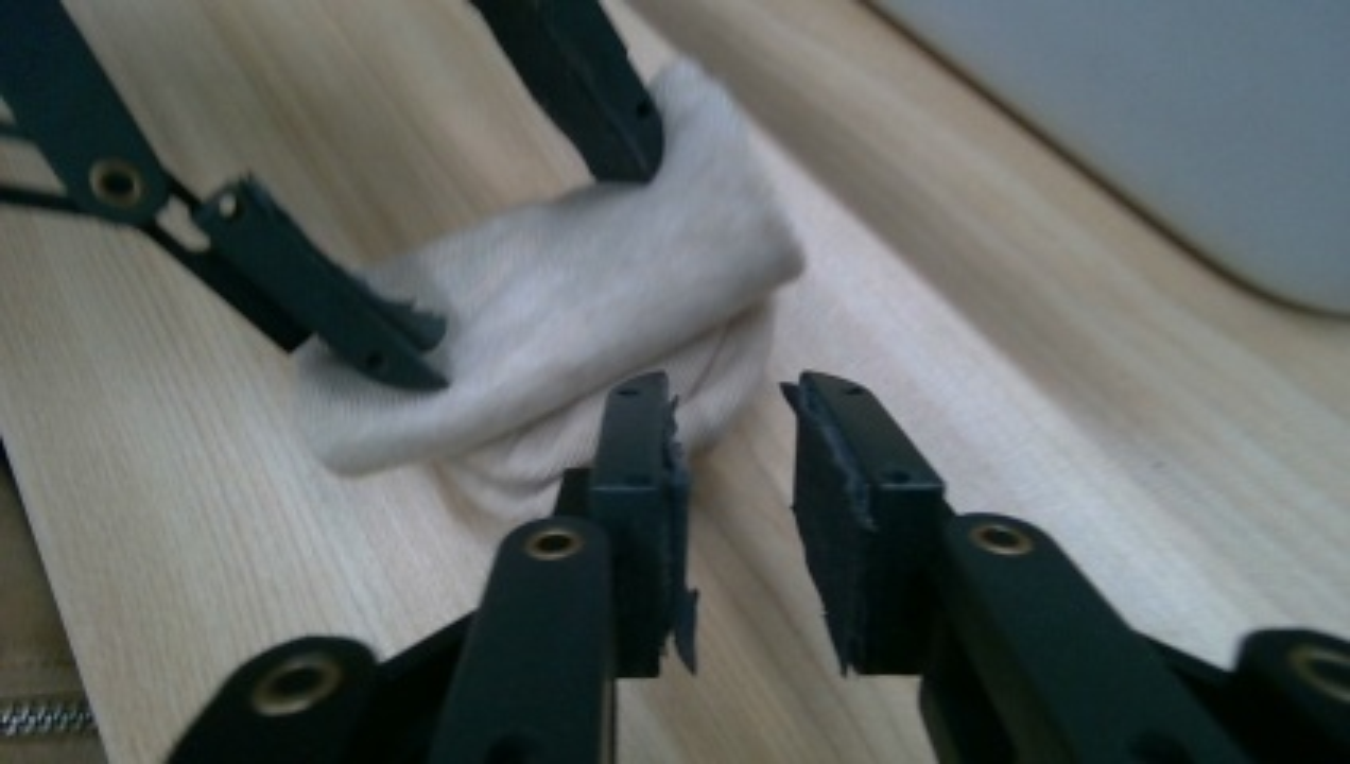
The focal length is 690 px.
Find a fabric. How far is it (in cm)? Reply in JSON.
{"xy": [606, 284], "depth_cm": 9.9}
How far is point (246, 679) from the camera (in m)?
0.052
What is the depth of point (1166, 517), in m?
0.123
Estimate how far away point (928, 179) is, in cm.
15.5
